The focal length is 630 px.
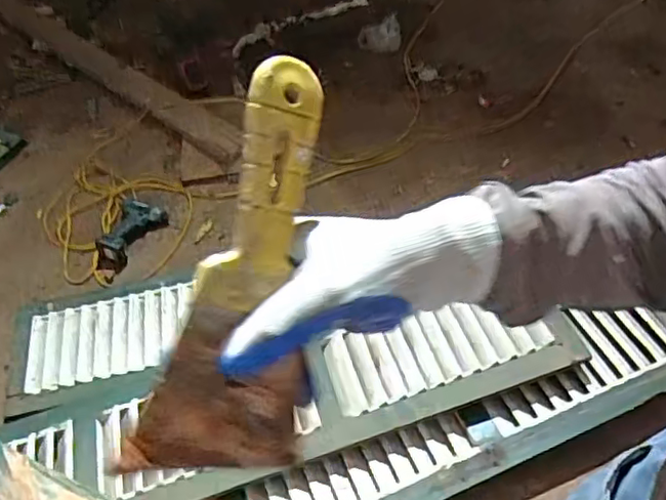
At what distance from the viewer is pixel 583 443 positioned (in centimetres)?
126.6

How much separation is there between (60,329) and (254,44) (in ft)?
4.256

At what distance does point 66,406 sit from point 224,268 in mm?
1327

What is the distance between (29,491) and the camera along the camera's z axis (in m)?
0.435

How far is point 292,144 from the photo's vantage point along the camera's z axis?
29.8 centimetres

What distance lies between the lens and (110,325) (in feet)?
5.122

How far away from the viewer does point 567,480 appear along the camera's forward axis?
1.277m

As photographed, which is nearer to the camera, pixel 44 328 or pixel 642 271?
pixel 642 271

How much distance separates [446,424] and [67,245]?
1.125 metres

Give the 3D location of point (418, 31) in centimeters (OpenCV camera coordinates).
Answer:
(34.3, -87.7, 251.9)

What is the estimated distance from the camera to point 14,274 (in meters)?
1.732

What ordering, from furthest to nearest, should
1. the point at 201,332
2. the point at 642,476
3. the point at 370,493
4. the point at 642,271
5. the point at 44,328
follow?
the point at 44,328
the point at 370,493
the point at 642,476
the point at 642,271
the point at 201,332

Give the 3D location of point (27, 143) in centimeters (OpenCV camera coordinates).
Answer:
(-97.5, -33.8, 200.2)

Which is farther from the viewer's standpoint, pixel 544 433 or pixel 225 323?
pixel 544 433

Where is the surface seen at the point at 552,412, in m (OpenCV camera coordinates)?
(0.452, 0.334, 1.293)

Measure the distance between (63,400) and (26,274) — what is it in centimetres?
44.8

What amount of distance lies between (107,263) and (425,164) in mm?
941

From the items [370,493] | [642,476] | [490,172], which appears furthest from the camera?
[490,172]

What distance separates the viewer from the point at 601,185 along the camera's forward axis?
37.9cm

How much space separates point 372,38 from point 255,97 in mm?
2197

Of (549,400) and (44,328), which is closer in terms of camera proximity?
(549,400)

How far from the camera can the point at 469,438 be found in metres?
1.274

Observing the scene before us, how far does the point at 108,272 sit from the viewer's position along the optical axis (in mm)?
1668
